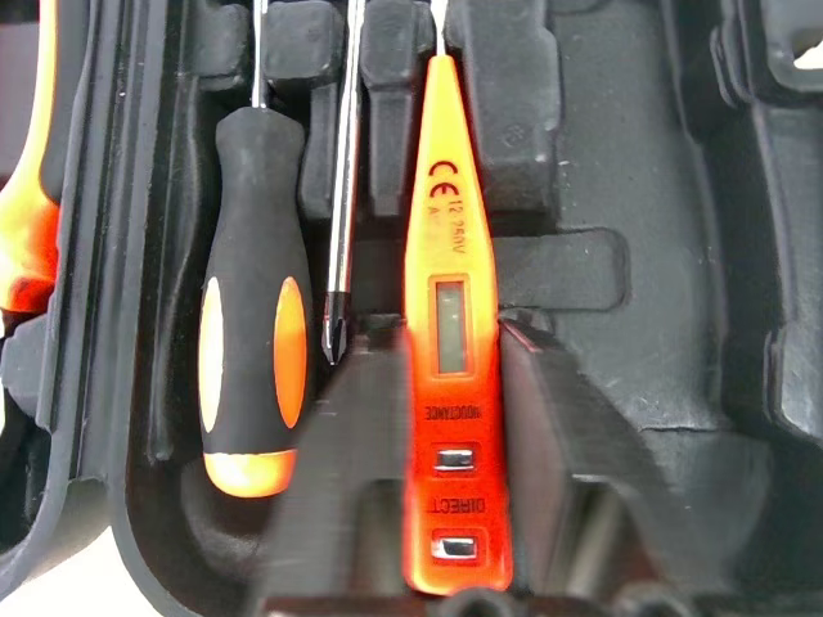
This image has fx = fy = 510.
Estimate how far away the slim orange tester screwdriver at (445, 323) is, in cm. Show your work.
True span ≈ 1.6 cm
Edge pixels: (405, 323), (498, 323)
Apparent span = 498 − 405 = 93 px
Distance from the camera = focal length × true span / apparent span = 510 × 1.6 / 93 = 8.8 cm
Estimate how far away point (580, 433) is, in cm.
6.3
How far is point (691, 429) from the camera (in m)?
0.107
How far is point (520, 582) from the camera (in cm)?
7.7
